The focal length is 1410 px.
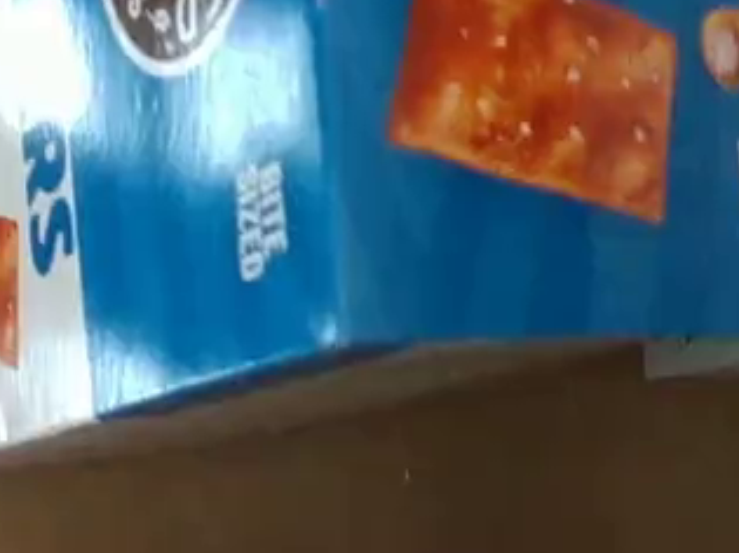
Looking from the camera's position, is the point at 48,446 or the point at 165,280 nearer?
the point at 165,280

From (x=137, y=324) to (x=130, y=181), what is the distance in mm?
20

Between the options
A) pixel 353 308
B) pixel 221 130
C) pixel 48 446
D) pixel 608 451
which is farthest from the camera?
pixel 608 451

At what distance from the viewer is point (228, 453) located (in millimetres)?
367

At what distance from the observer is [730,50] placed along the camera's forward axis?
17.3 cm

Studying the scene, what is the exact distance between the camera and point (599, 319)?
0.154 meters

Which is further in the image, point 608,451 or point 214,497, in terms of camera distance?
point 608,451

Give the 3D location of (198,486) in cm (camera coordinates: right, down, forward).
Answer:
(-4.4, 5.4, 36.0)

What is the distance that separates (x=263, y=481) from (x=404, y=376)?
184mm

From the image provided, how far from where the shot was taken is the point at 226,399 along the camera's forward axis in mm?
194

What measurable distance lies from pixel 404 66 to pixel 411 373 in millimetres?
52

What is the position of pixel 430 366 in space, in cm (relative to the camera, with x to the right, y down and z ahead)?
(0.8, 1.2, 18.3)

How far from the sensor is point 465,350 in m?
0.160

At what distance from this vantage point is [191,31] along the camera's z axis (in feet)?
0.599

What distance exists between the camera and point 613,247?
0.513 ft

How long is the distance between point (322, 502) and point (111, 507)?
0.060 metres

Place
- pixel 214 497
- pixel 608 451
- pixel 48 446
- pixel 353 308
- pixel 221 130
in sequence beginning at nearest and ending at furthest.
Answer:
pixel 353 308
pixel 221 130
pixel 48 446
pixel 214 497
pixel 608 451

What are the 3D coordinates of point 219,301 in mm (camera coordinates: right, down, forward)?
(-18, 3, 172)

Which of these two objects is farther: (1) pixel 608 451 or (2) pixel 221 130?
(1) pixel 608 451

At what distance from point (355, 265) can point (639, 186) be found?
0.115ft

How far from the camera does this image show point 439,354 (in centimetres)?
16.6

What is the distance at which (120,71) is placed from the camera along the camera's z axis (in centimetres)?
20.2
